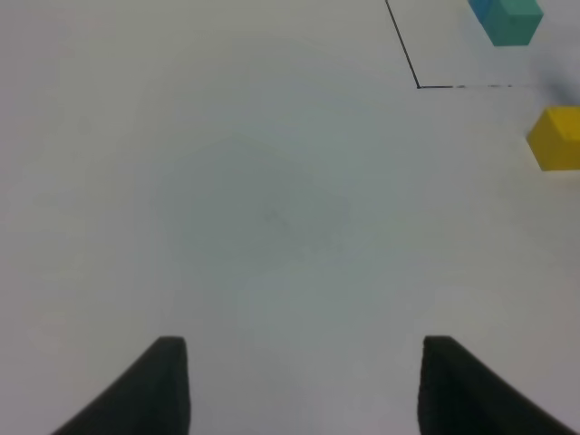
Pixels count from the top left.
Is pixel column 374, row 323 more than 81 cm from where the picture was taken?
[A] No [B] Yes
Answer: [A] No
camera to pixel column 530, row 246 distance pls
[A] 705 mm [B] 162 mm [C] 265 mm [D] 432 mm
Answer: [D] 432 mm
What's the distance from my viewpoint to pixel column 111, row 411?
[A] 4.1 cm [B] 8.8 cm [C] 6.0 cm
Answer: [B] 8.8 cm
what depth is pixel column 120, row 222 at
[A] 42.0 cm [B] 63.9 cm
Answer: [A] 42.0 cm
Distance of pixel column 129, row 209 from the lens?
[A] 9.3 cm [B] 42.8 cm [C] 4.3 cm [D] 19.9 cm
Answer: [B] 42.8 cm
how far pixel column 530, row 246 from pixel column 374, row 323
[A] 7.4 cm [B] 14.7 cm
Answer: [B] 14.7 cm
